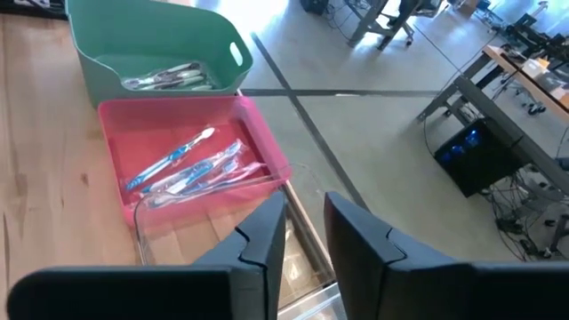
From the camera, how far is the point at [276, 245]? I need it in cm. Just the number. 7.3
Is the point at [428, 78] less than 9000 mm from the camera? yes
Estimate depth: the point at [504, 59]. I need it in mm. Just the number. 2238
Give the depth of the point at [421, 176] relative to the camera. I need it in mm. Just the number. 2304
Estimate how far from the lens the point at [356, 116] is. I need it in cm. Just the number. 246.2
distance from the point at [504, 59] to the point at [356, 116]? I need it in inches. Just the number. 47.2
